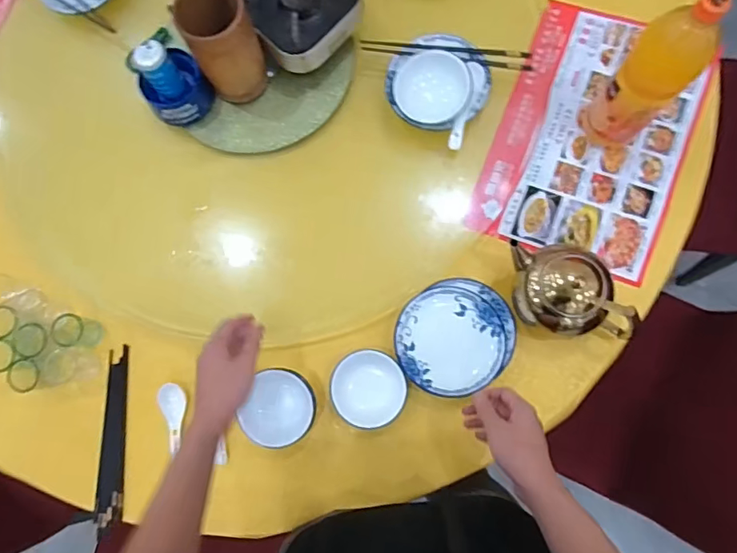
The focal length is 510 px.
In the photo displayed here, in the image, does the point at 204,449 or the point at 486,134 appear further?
the point at 486,134

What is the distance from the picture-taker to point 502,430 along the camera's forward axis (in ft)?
1.975

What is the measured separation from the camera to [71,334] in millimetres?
796

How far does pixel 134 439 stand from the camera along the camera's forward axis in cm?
79.0

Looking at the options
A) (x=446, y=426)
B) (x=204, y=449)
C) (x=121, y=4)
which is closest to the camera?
(x=204, y=449)

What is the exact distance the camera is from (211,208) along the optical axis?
2.747 feet

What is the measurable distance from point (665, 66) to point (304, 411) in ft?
2.140

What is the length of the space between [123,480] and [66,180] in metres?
0.516

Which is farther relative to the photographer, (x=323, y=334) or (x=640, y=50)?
(x=323, y=334)

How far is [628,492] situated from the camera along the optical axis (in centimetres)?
98.3

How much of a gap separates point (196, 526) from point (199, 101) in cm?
65.1

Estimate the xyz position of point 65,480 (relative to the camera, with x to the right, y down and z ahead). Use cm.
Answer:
(-51.2, 34.5, 82.3)

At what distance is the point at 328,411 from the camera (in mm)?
781

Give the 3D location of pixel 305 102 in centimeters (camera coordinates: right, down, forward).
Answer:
(-10.8, -29.3, 86.8)

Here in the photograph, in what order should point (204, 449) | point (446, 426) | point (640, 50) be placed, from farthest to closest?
point (446, 426)
point (640, 50)
point (204, 449)

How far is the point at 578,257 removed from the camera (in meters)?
0.713

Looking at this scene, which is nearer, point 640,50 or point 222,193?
point 640,50

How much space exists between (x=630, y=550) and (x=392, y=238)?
4.380ft

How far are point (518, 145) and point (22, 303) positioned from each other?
2.758 feet

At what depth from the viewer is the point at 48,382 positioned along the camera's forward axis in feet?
2.546

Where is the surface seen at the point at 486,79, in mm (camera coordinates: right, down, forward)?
(180, -302, 808)

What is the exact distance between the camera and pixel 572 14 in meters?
0.895

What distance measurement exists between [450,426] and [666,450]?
466 mm
